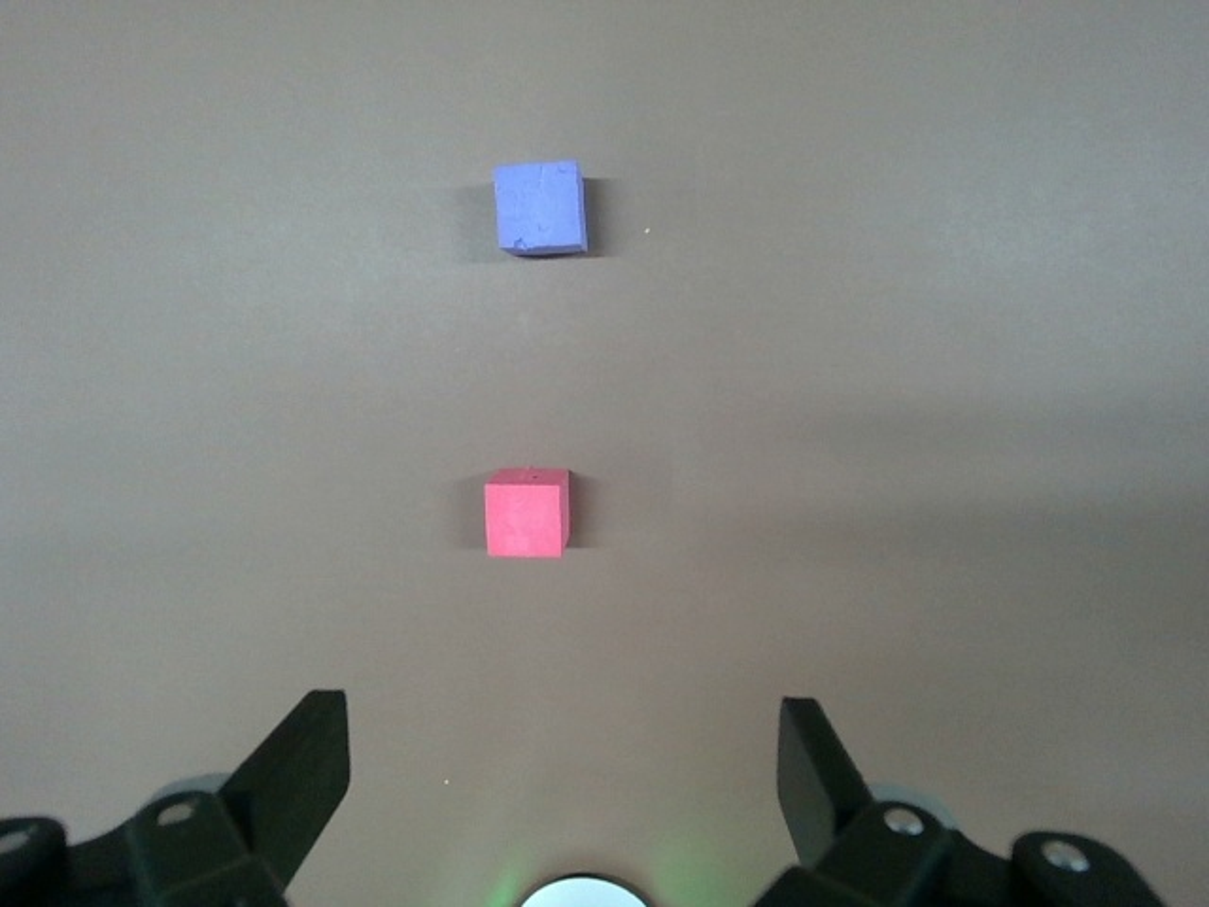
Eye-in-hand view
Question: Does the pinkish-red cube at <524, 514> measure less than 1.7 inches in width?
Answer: nope

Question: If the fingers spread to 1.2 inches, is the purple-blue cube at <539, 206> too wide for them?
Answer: yep

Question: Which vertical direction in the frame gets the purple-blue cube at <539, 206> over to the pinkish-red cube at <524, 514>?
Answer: down

